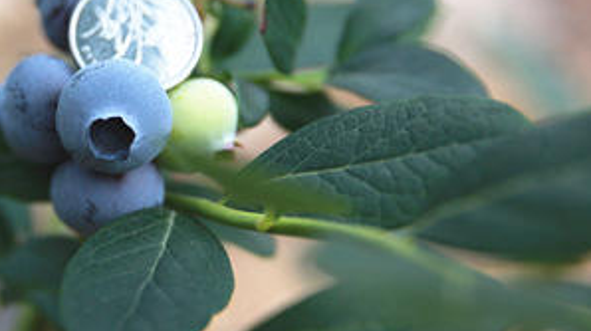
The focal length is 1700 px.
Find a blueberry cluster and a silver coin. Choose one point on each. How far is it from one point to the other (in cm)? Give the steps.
Blueberry cluster: at (104, 115), depth ≈ 25.0 cm
Silver coin: at (137, 26), depth ≈ 26.7 cm
Offset in the image plane ≈ 1.5 cm
Depth offset = 26.7 − 25.0 = 1.7 cm
Total distance = √(offset in the image plane² + depth offset²) = √(1.5² + 1.7²) = 2.3 cm
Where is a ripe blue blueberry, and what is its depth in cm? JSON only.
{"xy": [114, 115], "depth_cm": 25.1}
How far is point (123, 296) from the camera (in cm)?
23.4
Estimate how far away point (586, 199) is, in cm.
20.1
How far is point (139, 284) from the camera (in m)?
0.236
